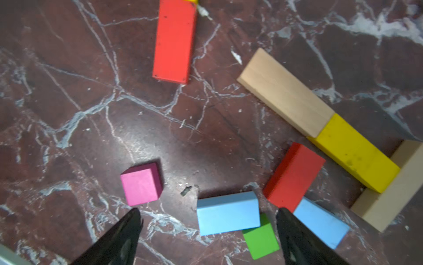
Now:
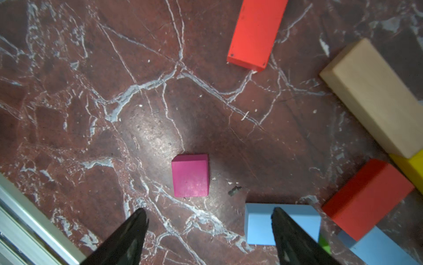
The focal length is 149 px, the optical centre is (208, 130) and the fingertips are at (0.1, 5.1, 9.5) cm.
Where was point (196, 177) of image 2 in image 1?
[145, 185]
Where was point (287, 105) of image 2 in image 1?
[216, 109]
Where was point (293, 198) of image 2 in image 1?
[238, 188]
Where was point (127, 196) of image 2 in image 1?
[88, 214]
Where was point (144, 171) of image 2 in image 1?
[101, 188]
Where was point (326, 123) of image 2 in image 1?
[251, 119]
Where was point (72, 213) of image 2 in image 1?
[37, 241]
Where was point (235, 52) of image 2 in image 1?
[158, 73]
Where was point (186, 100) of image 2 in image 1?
[128, 118]
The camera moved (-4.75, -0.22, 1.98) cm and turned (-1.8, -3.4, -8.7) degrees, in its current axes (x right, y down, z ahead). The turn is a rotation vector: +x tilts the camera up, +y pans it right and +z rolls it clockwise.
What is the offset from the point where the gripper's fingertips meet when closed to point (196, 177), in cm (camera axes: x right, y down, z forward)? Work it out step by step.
In image 1: (145, 185)
Lens distortion: small
Corrected for the turn = (145, 185) rotated by (1.8, 3.4, 8.7) degrees = (149, 169)
Shift in x = 149 - 196 = -47 px
Pixels from centre = 149 - 208 = -59 px
Depth = (focal length * move right - pixels from centre * move ahead) / shift = (149 * (-4.75) - (-59) * 1.98) / (-47) = (-707.75 - (-116.82)) / (-47) = -590.93 / (-47) = 12.6 cm
Right of the camera ≈ -0.9 cm
Down from the camera ≈ 3.7 cm
From the fingertips = (right, down, depth) - fingertips = (-0.9, 3.7, 12.6) - (0.1, 5.1, 9.5) = (-1.0, -1.4, 3.1) cm
Between the fingers? no
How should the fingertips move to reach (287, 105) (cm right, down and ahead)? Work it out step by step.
In image 1: (216, 109)
Lens distortion: small
Corrected for the turn = (216, 109) rotated by (1.8, 3.4, 8.7) degrees = (228, 106)
Shift in x = 228 - 287 = -59 px
Pixels from centre = 228 - 208 = 20 px
Depth = (focal length * move right - pixels from centre * move ahead) / shift = (149 * (-4.75) - 20 * 1.98) / (-59) = (-707.75 - 39.6) / (-59) = -747.35 / (-59) = 12.7 cm
Right of the camera ≈ 6.8 cm
Down from the camera ≈ -1.9 cm
From the fingertips = (right, down, depth) - fingertips = (6.8, -1.9, 12.7) - (0.1, 5.1, 9.5) = (6.7, -7.0, 3.2) cm
Between the fingers? no
